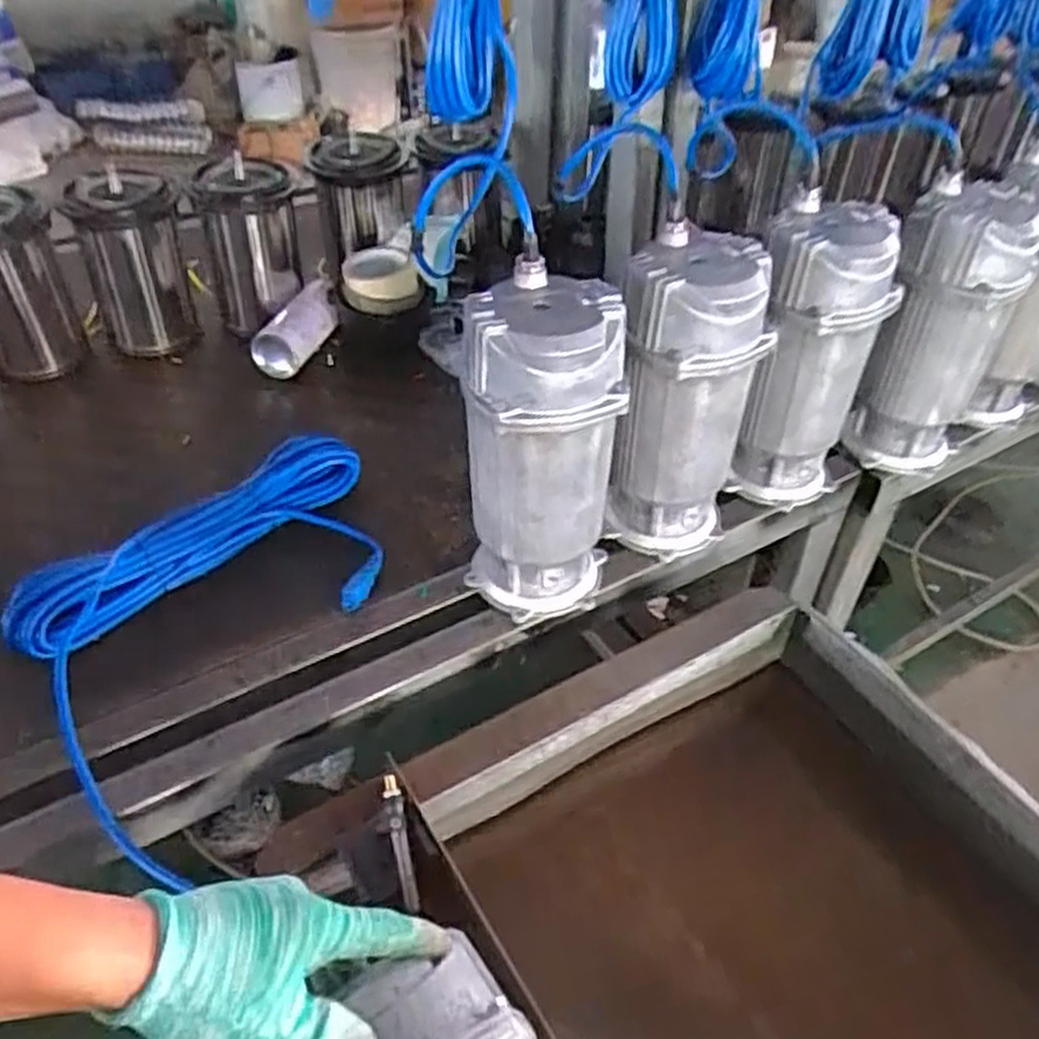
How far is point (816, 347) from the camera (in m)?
0.816
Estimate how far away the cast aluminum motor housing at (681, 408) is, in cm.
81.0
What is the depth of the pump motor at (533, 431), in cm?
74.7
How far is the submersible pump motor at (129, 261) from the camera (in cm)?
110.7
